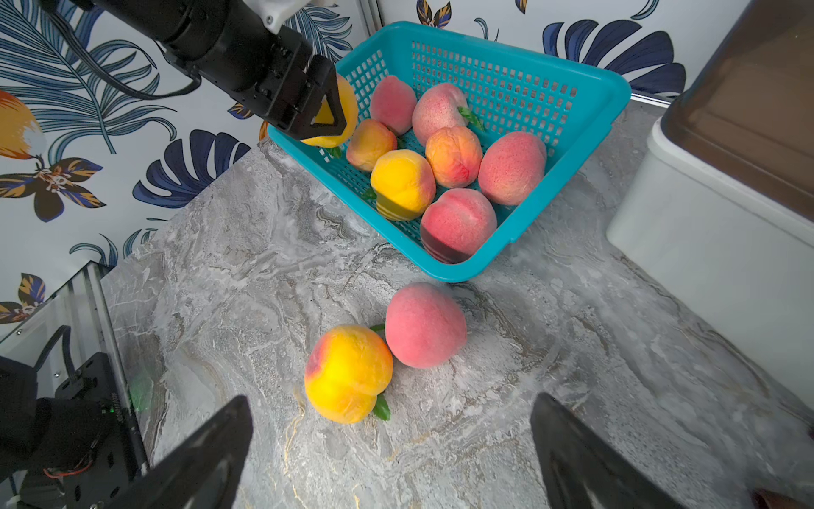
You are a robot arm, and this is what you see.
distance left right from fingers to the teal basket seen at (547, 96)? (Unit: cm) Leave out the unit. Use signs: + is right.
17.1
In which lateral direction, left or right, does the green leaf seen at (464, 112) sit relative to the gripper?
right
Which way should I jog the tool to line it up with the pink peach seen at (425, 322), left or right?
right
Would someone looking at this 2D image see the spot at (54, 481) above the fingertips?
Nope
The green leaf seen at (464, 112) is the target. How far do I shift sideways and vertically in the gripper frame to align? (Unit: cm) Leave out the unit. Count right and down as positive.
9.1, -7.0
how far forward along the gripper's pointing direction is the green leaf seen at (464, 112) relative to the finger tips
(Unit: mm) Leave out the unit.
359
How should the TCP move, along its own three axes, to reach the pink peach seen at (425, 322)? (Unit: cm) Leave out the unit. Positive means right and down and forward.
2.5, 7.4, 13.1
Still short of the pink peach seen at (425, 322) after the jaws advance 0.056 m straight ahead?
Yep
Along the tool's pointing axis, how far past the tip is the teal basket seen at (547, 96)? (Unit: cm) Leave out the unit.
30.1
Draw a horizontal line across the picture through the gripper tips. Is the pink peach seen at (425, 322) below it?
Nope
